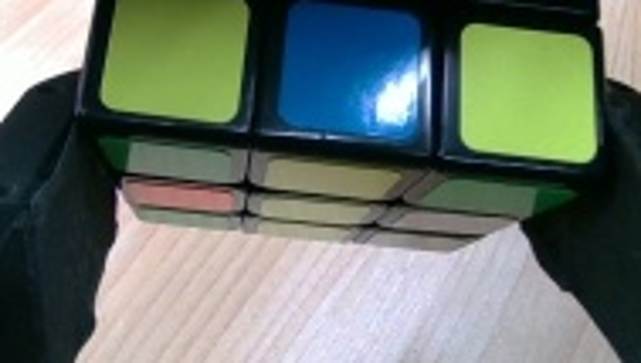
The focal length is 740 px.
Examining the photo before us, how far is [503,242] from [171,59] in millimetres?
160

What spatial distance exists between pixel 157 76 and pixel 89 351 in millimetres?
161

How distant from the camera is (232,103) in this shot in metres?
0.081

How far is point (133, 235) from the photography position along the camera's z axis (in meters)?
0.247

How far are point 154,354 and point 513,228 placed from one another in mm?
111

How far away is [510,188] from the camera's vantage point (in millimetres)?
87

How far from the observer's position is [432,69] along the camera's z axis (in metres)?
0.084

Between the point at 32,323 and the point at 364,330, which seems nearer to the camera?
the point at 32,323

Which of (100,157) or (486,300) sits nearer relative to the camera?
(100,157)

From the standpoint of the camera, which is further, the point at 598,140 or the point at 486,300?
the point at 486,300

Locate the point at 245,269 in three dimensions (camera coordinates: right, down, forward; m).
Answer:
(-0.024, 0.027, 0.231)

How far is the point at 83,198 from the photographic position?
0.086m

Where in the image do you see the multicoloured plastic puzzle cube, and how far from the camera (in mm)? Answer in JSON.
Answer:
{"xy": [351, 42], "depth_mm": 83}

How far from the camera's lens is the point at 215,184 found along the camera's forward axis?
0.314 ft

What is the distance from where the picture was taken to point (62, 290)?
0.080 m

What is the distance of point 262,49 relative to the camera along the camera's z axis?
8.2 centimetres

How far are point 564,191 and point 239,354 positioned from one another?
14.2 centimetres

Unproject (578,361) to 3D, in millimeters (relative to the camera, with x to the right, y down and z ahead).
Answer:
(64, 44, 196)
